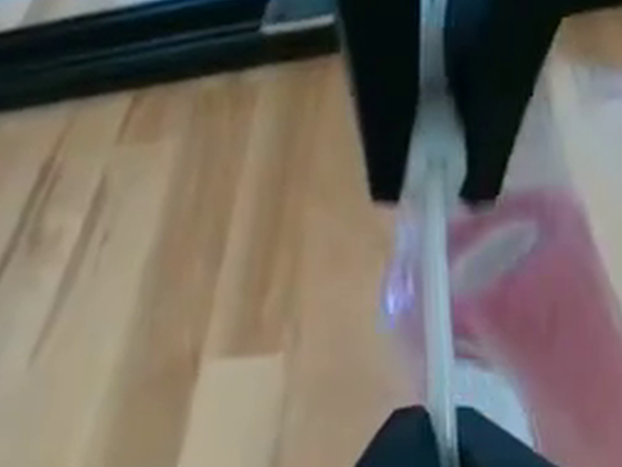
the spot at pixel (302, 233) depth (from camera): 39 cm
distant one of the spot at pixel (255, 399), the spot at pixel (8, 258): The spot at pixel (8, 258)
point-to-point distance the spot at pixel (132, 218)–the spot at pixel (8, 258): 7 cm
